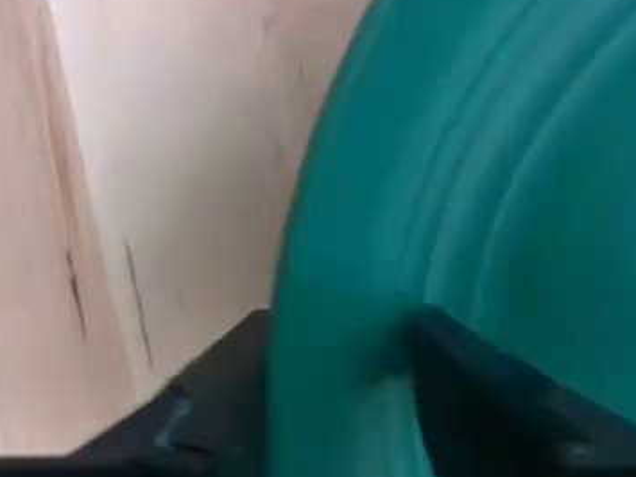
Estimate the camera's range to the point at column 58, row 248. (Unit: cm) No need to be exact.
11 centimetres
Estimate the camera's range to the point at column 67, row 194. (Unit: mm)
106 millimetres
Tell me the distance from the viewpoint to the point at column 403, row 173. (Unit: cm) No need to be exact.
9 centimetres
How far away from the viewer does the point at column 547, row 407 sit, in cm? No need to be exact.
7 centimetres
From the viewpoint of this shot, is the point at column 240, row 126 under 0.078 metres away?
no
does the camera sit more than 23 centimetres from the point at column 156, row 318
no
